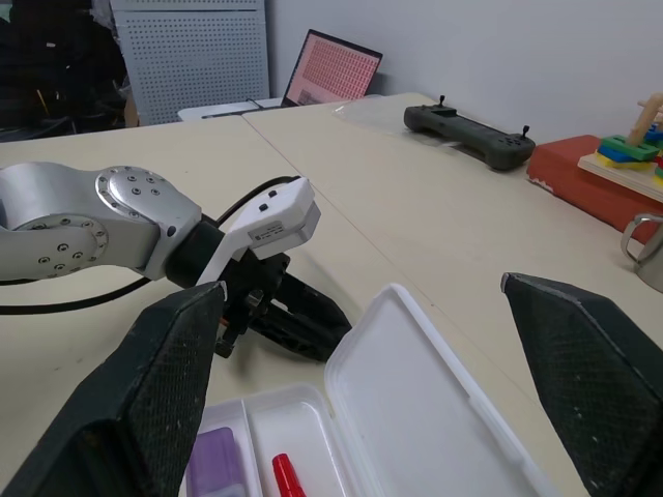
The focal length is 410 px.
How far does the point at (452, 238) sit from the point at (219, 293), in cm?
Close to 37.6 cm.
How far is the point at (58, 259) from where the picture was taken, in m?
Estimated at 0.226 m.
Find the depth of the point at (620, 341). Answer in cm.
Maybe 6.6 cm.
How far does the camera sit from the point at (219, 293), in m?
It's 0.098 m away.
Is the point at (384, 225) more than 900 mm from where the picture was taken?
No.
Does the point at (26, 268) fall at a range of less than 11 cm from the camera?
No.
